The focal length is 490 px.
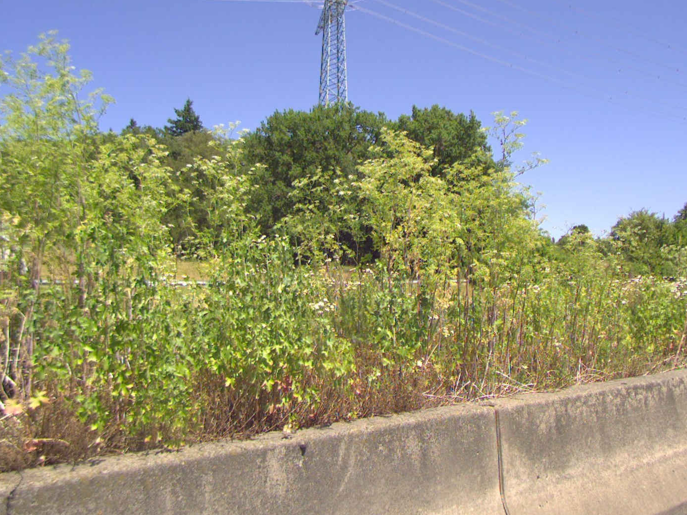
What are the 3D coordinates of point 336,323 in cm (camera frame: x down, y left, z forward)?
(41, 5, 319)

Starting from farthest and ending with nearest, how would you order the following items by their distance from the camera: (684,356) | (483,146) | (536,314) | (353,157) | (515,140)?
(684,356) → (536,314) → (483,146) → (515,140) → (353,157)

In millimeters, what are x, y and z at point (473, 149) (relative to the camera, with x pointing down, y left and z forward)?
(-772, -968, 3747)

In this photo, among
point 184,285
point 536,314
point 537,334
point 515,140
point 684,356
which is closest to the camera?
point 184,285

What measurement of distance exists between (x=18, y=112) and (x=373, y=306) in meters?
1.91

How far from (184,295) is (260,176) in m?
49.0

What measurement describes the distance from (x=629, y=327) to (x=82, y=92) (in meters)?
5.07

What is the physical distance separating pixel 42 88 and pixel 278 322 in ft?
5.54

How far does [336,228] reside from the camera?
3.40m

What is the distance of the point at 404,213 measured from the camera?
3.03 metres

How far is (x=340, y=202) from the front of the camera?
3.22m

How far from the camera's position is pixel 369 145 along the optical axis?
2766mm

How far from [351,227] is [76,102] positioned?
5.51 ft

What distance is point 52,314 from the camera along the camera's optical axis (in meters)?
1.94

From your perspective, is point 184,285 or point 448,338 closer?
point 184,285

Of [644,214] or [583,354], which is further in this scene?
[644,214]

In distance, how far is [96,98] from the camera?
2.13 meters

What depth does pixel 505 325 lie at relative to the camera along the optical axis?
379 centimetres

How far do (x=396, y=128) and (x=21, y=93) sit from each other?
1.76 metres

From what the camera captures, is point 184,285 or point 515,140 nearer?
point 184,285

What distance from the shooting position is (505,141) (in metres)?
3.52

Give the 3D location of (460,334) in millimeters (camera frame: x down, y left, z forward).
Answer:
(548, -851, 3619)

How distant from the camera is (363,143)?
2.76 m
